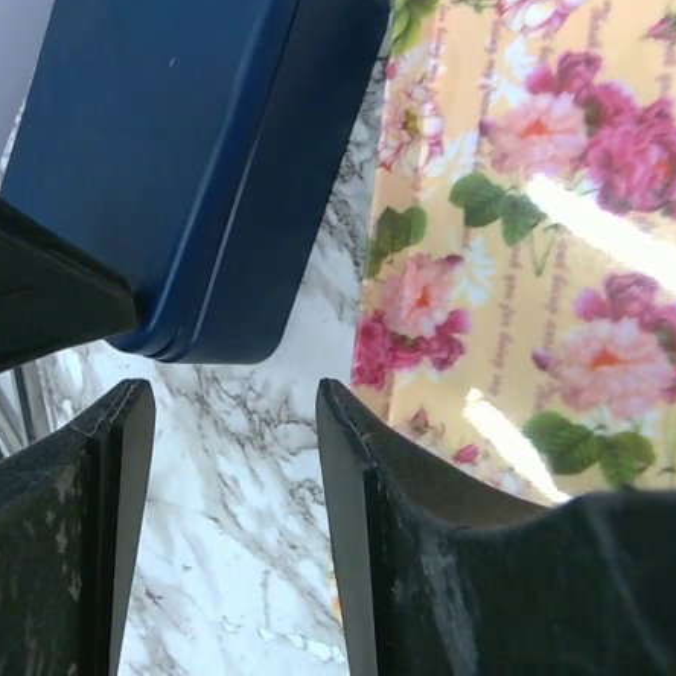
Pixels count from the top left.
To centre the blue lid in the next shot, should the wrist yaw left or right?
left
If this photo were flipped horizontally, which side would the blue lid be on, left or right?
right
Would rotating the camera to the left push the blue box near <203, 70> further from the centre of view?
no
